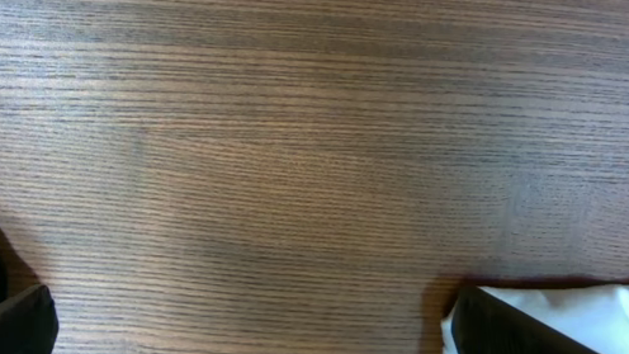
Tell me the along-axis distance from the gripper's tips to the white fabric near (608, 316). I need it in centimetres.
7.1
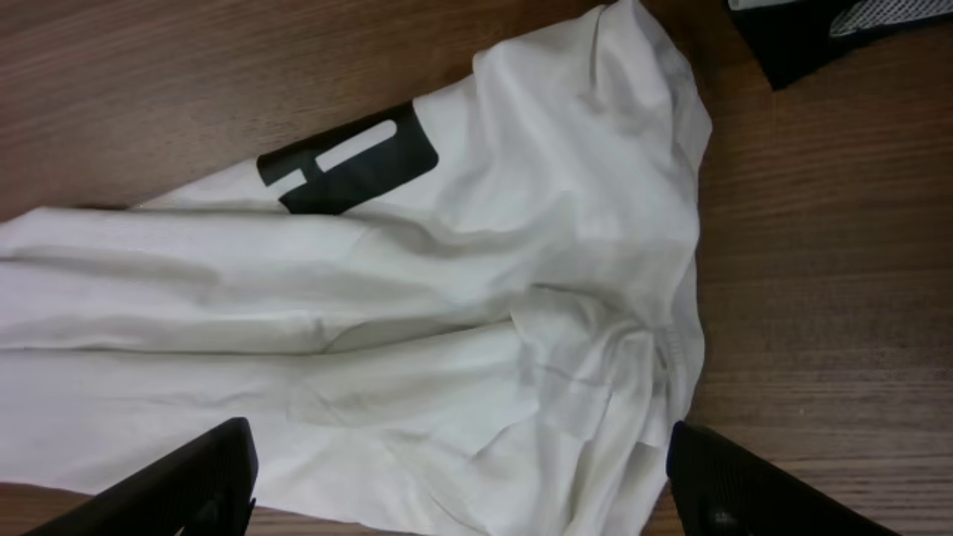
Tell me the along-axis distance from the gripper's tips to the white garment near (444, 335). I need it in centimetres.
11.6
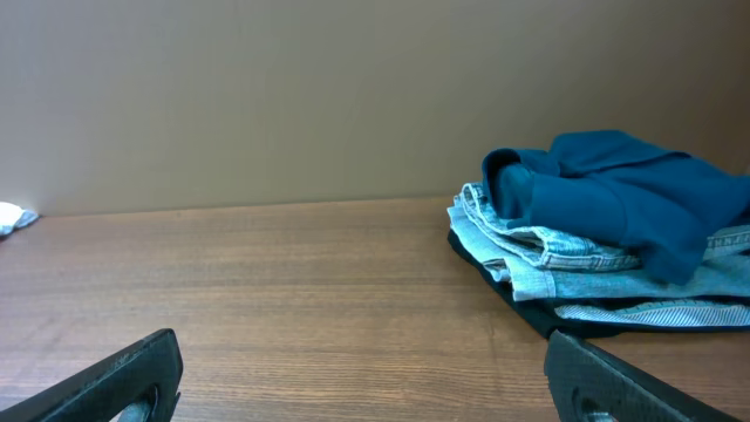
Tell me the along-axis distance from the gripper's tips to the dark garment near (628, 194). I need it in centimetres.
23.1
